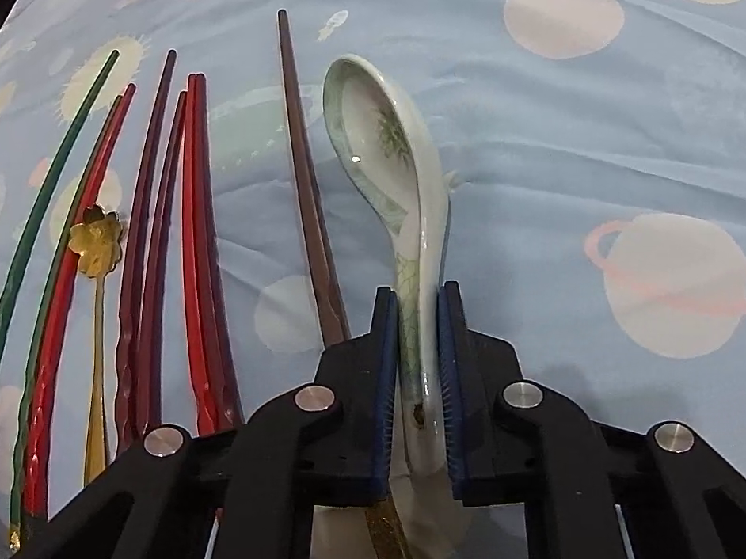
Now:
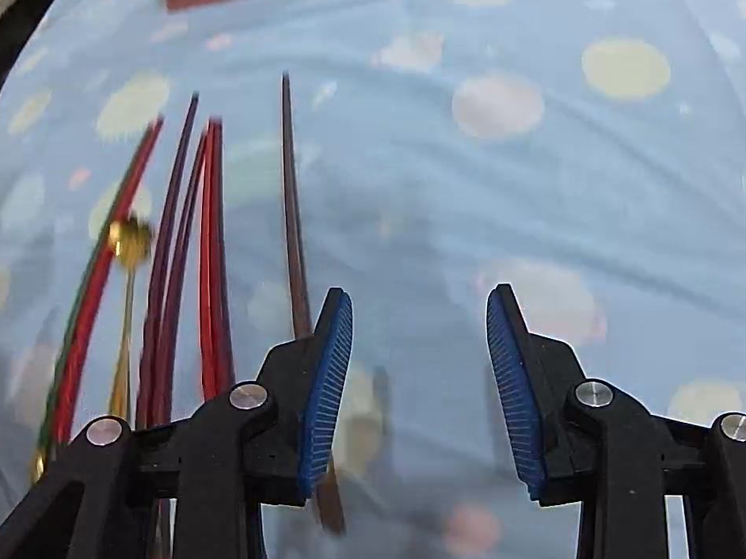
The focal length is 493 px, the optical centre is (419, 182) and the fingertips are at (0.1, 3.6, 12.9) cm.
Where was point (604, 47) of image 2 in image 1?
out of view
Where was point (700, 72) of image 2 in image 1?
out of view
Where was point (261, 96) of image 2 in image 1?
[253, 38]
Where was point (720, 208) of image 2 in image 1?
out of view
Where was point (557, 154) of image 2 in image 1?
[655, 67]
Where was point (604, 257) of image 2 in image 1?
[742, 195]
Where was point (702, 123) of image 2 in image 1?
out of view
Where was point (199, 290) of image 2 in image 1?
[184, 297]
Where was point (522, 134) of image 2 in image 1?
[603, 47]
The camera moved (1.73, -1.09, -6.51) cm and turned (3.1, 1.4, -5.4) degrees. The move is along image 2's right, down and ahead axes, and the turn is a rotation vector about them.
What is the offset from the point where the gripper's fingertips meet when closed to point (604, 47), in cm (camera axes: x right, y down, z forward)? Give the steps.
Match in image 1: out of view, so can't triangulate
Estimated depth ≈ 26.8 cm
Right of the camera ≈ 10.9 cm
Down from the camera ≈ -8.0 cm
From the fingertips = (right, down, depth) − fingertips = (10.9, -8.0, 26.8) − (0.1, 3.6, 12.9) = (10.8, -11.6, 13.9) cm
Between the fingers? no
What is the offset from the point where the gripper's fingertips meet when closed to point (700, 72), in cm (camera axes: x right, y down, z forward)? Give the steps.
Match in image 1: out of view, so can't triangulate
Estimated depth ≈ 24.8 cm
Right of the camera ≈ 16.4 cm
Down from the camera ≈ -6.4 cm
From the fingertips = (right, down, depth) − fingertips = (16.4, -6.4, 24.8) − (0.1, 3.6, 12.9) = (16.3, -10.0, 11.9) cm
Between the fingers? no
